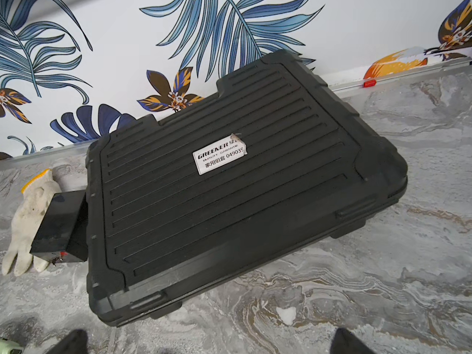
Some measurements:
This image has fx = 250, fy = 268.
Query: Next: overall length of the ribbed black plastic case. (in m) Tell me briefly.
Result: About 0.349 m, I think.
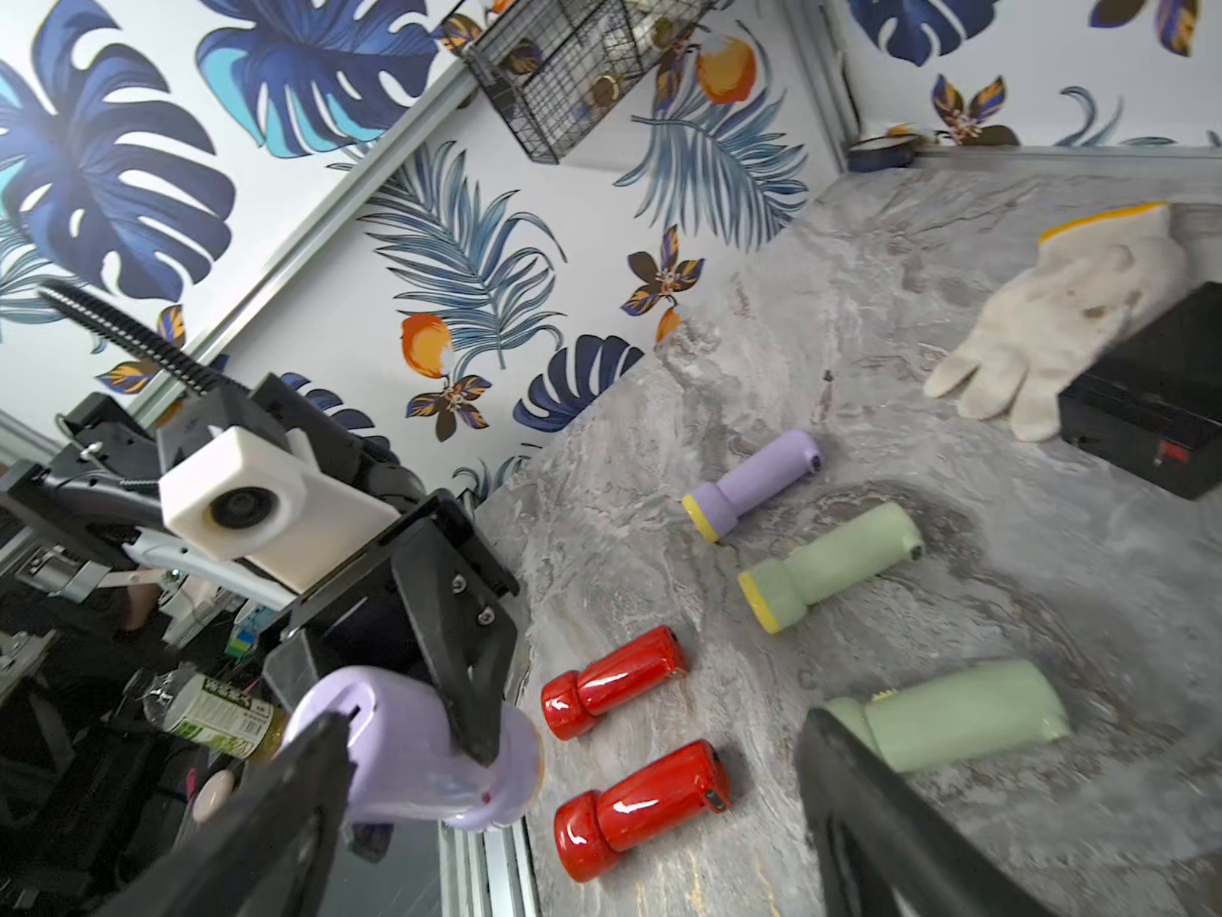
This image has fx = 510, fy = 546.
Query: Next: overall length of the red flashlight seen at (682, 788). (in m) Tell me briefly.
Result: About 0.127 m, I think.
